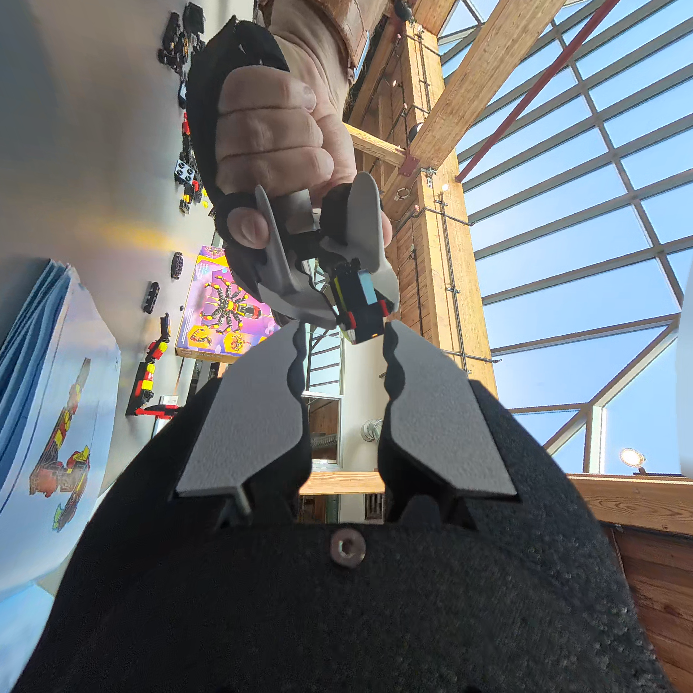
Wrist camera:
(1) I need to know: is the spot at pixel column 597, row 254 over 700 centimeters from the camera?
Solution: No.
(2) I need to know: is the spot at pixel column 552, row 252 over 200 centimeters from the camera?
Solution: Yes.
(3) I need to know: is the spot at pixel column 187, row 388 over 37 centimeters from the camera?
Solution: Yes.
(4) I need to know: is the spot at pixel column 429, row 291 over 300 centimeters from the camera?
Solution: Yes.
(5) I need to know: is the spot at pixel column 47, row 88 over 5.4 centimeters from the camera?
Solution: Yes.
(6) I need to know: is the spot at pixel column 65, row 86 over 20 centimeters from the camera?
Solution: No.
